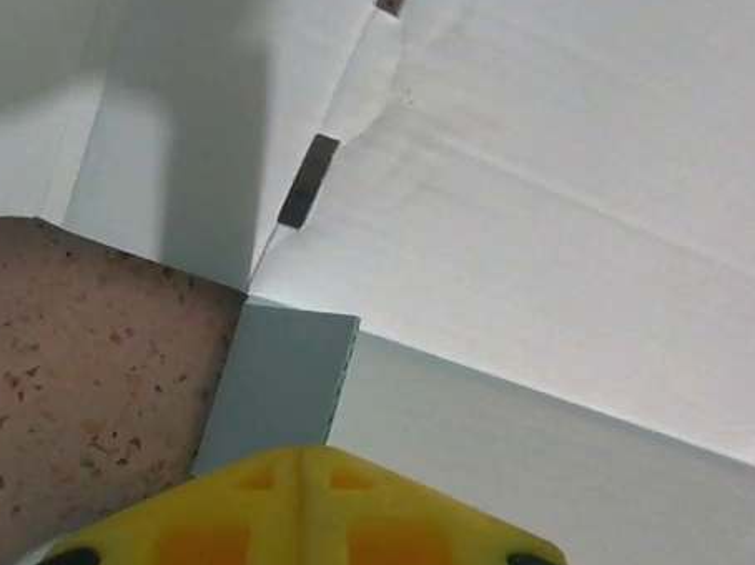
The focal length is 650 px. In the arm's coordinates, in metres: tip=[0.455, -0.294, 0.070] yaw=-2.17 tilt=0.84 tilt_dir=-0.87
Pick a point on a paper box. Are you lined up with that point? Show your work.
Paper box: pixel (546, 55)
Where the gripper would land, going straight down: (236, 476)
Error right in the picture ≈ 0.051 m
Error up in the picture ≈ 0.081 m
Picture right, in the arm's axes = (cos(yaw), sin(yaw)) = (cos(-2.17), sin(-2.17)) = (-0.564, -0.826)
Picture up, in the arm's axes = (-sin(yaw), cos(yaw)) = (0.826, -0.564)
Move = error right · picture right + error up · picture up = 0.051 · (-0.564, -0.826) + 0.081 · (0.826, -0.564) = (0.038, -0.088) m
Target = tip + move = (0.455, -0.294) + (0.038, -0.088) = (0.493, -0.382) m
Length of the move = √(0.038² + (-0.088)²) = 0.096 m
Lined up (within 0.02 m)? 0.096 ≥ 0.02, so no
